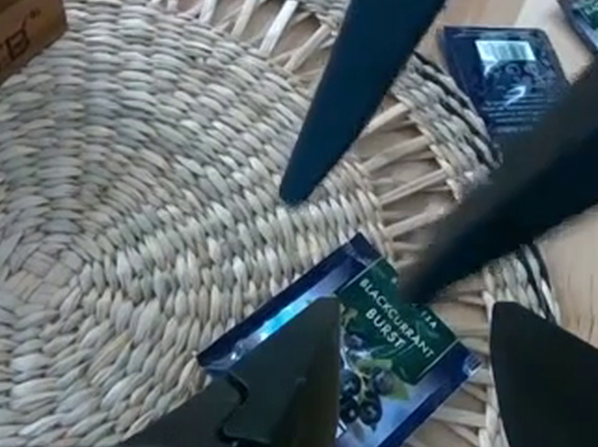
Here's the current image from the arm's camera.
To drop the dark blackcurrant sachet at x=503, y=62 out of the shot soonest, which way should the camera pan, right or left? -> left
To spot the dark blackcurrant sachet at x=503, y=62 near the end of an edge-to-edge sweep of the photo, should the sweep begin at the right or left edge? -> left
